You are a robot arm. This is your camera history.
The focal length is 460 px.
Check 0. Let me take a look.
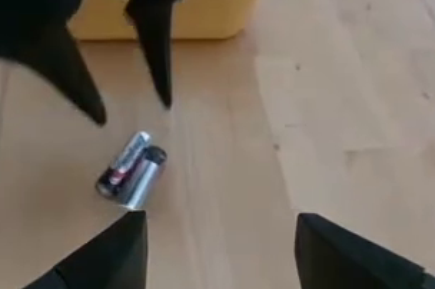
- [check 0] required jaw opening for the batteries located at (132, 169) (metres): 0.03
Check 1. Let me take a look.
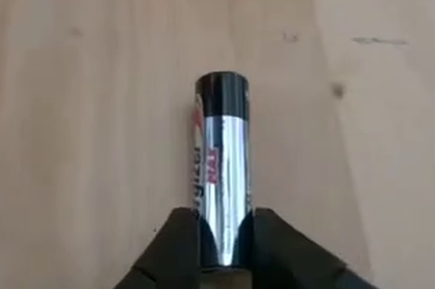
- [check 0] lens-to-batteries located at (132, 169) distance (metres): 0.30
